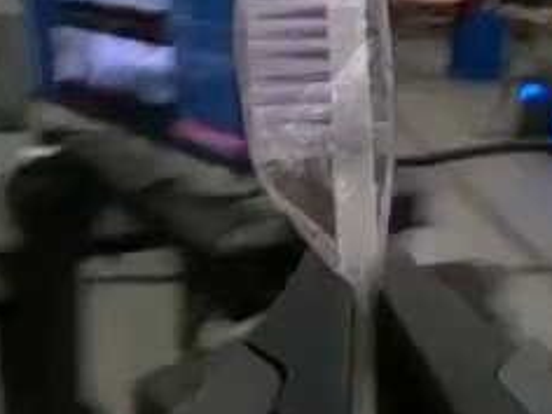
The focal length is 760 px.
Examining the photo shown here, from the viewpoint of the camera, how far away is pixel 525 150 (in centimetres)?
517.0

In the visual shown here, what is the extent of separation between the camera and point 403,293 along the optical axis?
0.293ft

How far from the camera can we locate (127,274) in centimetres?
320.9

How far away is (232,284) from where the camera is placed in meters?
0.463

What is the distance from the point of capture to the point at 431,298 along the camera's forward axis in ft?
0.290

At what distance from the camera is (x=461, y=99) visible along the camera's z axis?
617.6 cm

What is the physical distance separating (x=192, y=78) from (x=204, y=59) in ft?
0.145

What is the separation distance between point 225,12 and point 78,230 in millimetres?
479

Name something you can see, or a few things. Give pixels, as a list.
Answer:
- wrapped toothbrush [314,59]

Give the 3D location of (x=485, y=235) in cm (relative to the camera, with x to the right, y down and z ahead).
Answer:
(106.5, 13.8, 385.3)

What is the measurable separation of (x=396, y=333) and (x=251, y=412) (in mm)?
23

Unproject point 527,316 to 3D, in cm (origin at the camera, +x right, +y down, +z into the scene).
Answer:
(102.6, 44.4, 310.7)

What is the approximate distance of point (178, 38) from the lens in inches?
45.16

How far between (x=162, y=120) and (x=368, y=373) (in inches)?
46.06

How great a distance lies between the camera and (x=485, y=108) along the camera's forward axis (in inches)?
236.04

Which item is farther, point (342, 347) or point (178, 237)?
point (178, 237)
